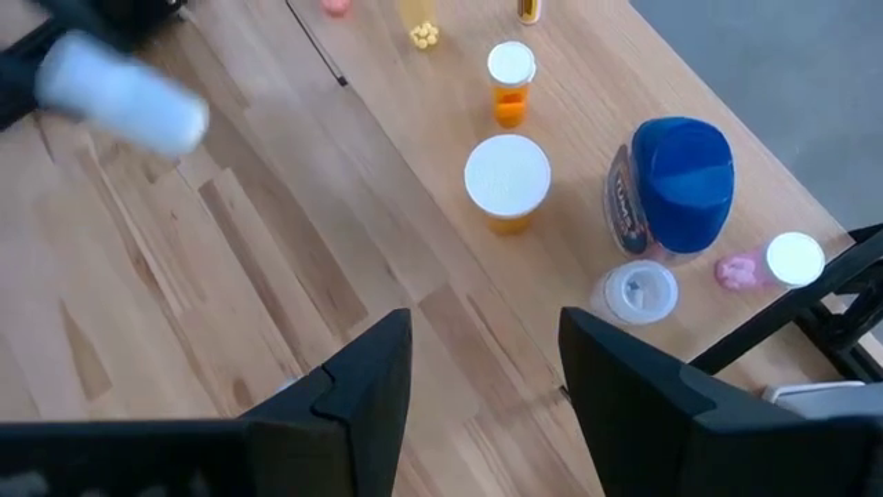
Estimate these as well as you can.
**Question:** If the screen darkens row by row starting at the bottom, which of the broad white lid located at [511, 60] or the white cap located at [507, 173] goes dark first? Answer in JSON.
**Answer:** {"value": "the white cap"}

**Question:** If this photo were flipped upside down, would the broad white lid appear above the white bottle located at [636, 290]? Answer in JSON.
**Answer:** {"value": "no"}

